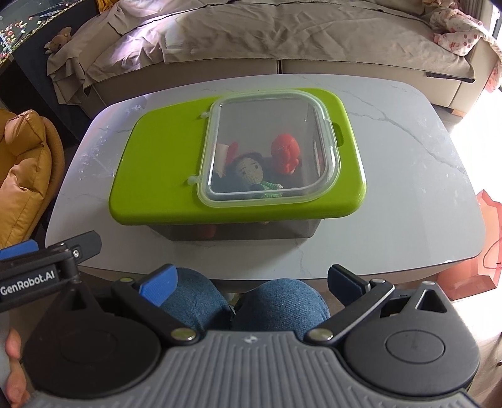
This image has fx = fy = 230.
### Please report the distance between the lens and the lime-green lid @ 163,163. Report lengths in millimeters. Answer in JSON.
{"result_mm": 331}

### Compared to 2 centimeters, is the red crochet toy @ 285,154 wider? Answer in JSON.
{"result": true}

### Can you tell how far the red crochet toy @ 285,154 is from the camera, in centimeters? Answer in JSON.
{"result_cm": 30.4}

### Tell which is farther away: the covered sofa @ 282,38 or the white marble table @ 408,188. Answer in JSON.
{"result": "covered sofa"}

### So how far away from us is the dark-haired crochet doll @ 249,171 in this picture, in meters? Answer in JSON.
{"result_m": 0.301}

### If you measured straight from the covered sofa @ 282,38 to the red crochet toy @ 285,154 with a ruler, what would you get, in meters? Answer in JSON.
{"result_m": 0.867}

